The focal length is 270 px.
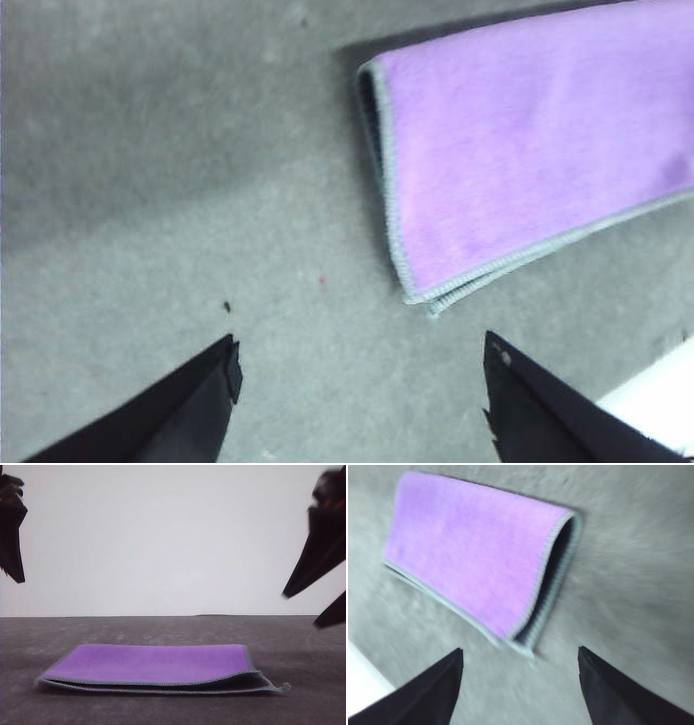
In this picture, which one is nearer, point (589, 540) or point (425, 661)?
point (589, 540)

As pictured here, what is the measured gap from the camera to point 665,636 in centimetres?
16.3

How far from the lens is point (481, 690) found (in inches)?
9.23

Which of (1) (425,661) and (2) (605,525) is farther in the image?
(1) (425,661)

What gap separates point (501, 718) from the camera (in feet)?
0.718

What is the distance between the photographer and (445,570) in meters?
0.269

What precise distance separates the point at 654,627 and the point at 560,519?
9.4 cm

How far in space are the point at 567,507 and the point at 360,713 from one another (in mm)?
193

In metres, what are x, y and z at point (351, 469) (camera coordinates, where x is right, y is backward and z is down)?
(-0.282, -0.440, -0.209)

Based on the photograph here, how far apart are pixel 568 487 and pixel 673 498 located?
0.257 ft

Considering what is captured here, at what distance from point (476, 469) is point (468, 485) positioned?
3.3cm

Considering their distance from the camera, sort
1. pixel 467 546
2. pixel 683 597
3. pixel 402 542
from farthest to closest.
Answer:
pixel 402 542 > pixel 467 546 > pixel 683 597

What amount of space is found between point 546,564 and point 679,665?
0.369ft

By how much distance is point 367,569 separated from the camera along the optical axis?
1.206 ft

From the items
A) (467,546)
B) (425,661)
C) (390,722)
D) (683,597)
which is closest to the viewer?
(390,722)

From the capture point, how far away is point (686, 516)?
6.54 inches

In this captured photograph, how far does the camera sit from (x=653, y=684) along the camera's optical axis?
163 millimetres

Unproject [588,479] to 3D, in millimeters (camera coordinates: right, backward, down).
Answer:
(52, -206, -89)

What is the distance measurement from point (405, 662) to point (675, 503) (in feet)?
0.951

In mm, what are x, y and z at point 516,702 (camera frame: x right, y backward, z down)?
(-3, -213, 85)

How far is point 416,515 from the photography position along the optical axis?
297mm

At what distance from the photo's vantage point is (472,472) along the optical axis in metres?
0.279
